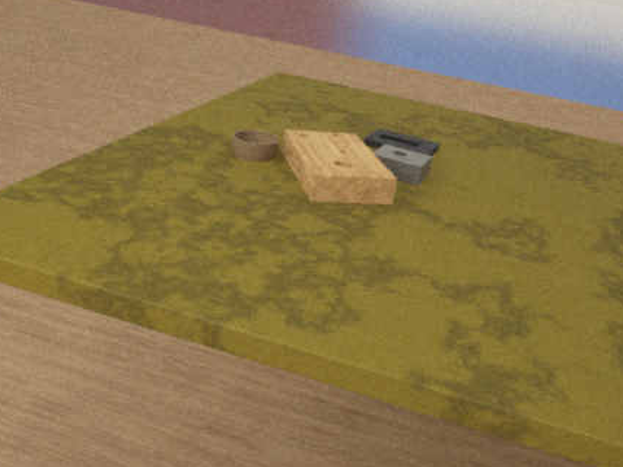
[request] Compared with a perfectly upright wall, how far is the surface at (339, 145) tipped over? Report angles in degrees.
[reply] 90°
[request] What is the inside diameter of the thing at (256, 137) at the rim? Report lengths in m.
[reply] 0.066 meters
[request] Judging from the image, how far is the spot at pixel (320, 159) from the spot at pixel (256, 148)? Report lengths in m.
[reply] 0.116 meters
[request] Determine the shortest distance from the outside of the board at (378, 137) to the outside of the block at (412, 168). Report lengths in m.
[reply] 0.066 meters
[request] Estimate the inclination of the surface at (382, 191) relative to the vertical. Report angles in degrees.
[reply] 0°
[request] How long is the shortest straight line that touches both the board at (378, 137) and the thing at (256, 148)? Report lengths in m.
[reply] 0.194 meters
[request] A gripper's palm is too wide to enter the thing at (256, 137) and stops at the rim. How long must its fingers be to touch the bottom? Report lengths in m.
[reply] 0.023 meters
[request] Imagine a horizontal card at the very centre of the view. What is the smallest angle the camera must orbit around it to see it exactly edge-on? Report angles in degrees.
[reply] 24°
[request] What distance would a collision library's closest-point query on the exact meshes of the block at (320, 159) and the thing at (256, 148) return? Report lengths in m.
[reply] 0.013 meters
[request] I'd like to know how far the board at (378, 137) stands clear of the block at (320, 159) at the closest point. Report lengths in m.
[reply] 0.079 meters
